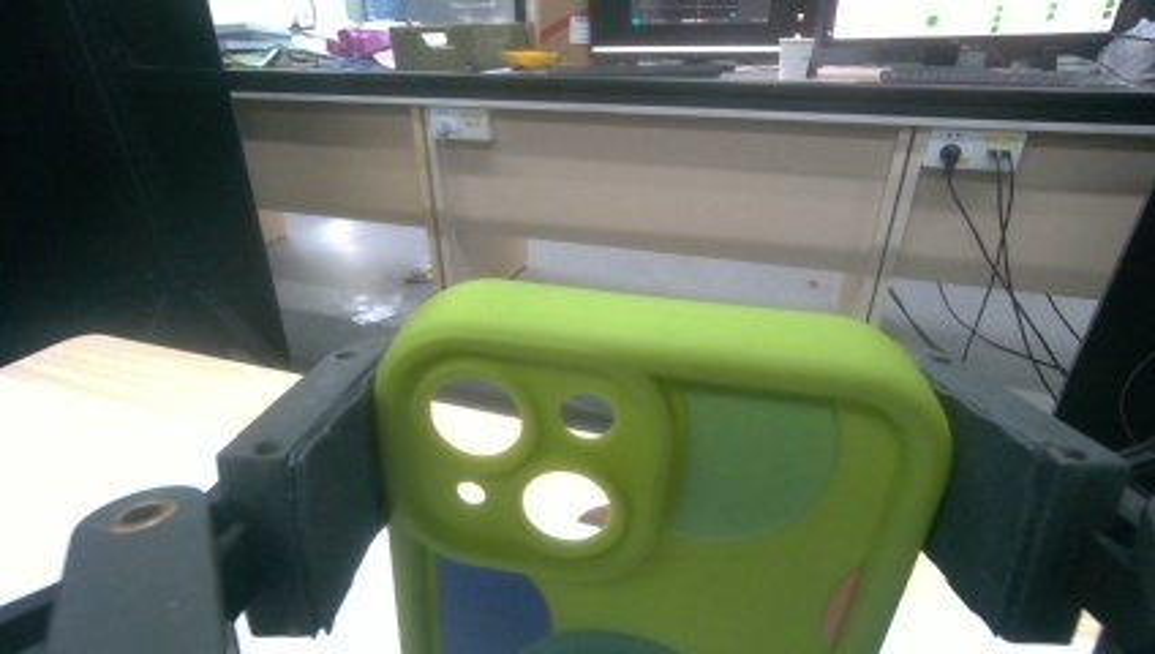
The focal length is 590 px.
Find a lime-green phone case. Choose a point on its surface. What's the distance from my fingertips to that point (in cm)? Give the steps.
Where the fingertips would meet: at (624, 362), depth ≈ 11.2 cm
Lime-green phone case: at (731, 429), depth ≈ 7.8 cm
Ahead = object depth - fingertip depth = 7.8 - 11.2 = -3.4 cm
Right of the fingertips ≈ 1.1 cm
Down from the fingertips ≈ 0.7 cm
Total distance = √(ahead² + right² + down²) = √((-3.4)² + 1.1² + 0.7²) = 3.6 cm
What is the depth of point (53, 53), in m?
1.128
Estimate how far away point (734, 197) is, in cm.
144.7
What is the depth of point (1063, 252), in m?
1.240
